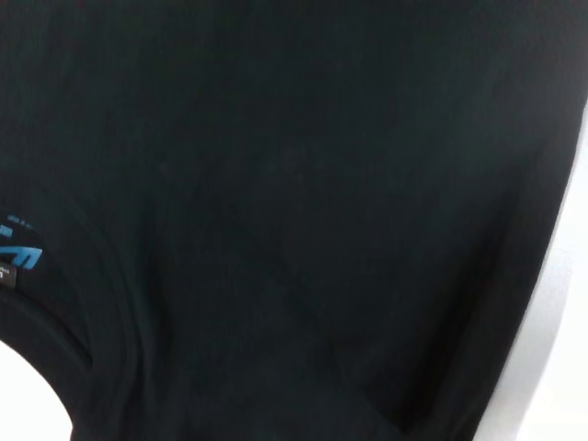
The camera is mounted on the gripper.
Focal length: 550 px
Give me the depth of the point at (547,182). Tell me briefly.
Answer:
Its depth is about 18.5 centimeters.
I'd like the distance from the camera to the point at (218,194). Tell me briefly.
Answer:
23.8 centimeters, roughly.
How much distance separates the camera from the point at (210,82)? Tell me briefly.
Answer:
I'd estimate 24.1 centimeters.
